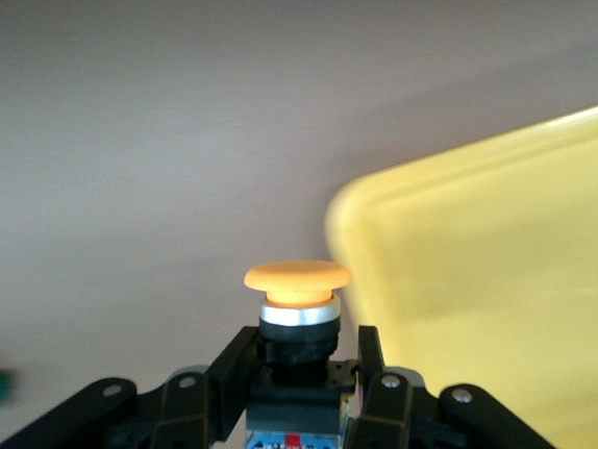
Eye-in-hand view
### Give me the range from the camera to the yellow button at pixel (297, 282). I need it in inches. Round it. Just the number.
5

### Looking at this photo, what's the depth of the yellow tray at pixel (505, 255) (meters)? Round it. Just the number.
0.30

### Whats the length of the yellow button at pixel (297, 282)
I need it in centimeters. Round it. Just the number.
4

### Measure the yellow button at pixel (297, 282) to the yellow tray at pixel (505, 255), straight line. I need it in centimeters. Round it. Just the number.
21

